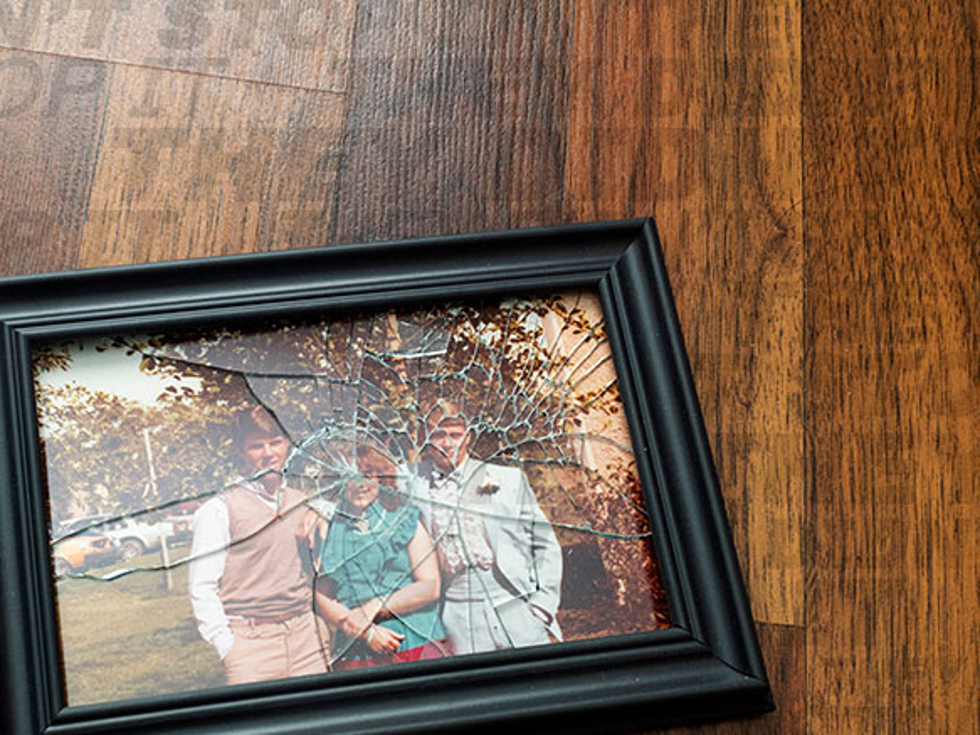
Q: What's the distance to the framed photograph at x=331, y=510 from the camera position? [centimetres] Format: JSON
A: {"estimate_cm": 43.3}
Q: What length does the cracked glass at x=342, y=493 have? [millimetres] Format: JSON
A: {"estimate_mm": 151}
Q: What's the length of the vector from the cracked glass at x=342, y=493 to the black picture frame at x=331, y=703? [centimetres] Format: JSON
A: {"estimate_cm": 5.5}
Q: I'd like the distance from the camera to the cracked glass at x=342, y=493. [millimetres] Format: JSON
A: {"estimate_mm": 435}
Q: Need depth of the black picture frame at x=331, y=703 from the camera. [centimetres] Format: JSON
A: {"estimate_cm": 41.8}
